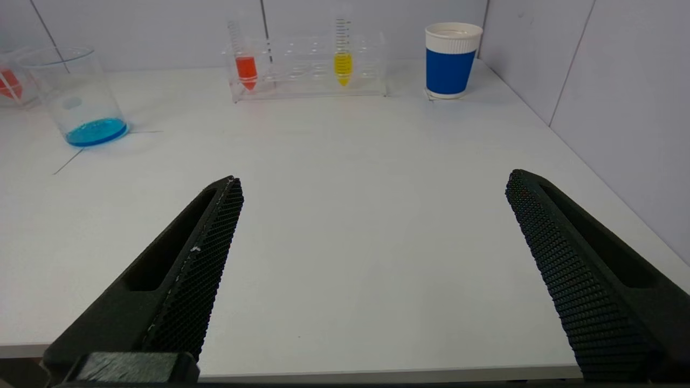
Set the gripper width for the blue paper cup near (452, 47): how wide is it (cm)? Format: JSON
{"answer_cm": 6.3}
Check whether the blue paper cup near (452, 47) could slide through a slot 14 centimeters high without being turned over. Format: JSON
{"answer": true}
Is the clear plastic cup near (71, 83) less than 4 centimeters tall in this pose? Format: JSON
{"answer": false}
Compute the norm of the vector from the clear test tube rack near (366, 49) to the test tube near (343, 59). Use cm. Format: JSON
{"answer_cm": 4.6}
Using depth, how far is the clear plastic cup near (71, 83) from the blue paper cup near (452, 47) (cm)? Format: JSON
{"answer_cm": 46.4}
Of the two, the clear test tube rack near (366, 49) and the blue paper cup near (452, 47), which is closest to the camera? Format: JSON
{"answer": "blue paper cup"}
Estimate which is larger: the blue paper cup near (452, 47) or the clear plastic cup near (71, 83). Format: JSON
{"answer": "clear plastic cup"}
